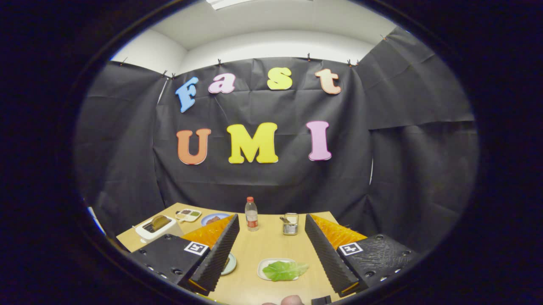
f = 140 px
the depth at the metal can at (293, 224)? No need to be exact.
Estimated at 598 millimetres.
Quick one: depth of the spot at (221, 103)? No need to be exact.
914 millimetres, roughly.
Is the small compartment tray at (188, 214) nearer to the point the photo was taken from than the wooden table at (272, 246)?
No.
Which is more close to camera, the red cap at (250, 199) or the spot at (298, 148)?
That would be the red cap at (250, 199).
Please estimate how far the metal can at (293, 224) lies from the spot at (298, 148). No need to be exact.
It comes to 550 millimetres.
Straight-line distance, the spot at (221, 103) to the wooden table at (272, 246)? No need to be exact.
Somewhere around 1102 millimetres.
